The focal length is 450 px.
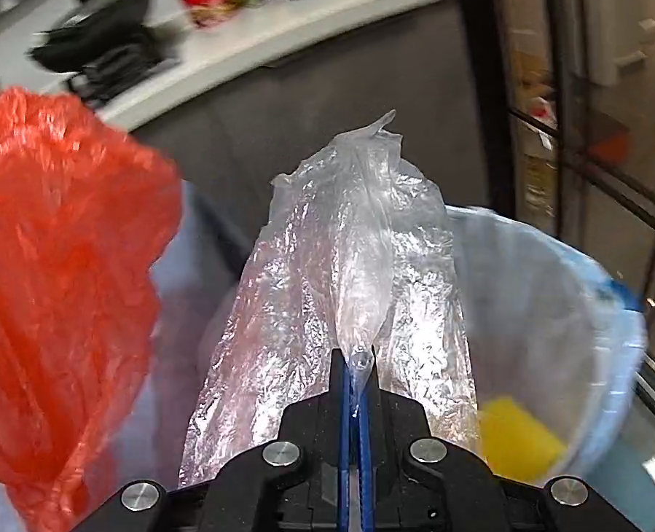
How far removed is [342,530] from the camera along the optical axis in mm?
68

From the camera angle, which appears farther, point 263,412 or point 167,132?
point 167,132

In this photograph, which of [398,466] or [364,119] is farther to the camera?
[364,119]

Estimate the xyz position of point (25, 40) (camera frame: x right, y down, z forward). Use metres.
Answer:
(-0.860, -0.617, 0.939)

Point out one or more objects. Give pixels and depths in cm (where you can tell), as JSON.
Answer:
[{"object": "clear plastic bag", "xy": [349, 272]}, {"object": "lined bin", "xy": [575, 315], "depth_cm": 25.4}]

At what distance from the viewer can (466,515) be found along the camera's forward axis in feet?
0.199

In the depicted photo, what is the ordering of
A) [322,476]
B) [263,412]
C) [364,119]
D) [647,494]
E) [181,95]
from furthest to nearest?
1. [364,119]
2. [181,95]
3. [647,494]
4. [263,412]
5. [322,476]

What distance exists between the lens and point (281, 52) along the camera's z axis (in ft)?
2.283

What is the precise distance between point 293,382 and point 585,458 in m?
0.167

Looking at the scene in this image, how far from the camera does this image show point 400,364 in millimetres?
123

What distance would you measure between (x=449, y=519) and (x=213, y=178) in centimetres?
80.4

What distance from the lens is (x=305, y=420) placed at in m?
0.093

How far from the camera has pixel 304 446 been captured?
0.280ft

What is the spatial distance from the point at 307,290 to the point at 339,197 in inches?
1.54

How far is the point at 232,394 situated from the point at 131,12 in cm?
92.2

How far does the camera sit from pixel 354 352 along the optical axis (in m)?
0.123

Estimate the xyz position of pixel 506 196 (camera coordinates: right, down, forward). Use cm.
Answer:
(45.9, -17.8, 109.4)

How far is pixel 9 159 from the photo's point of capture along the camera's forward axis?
147 millimetres
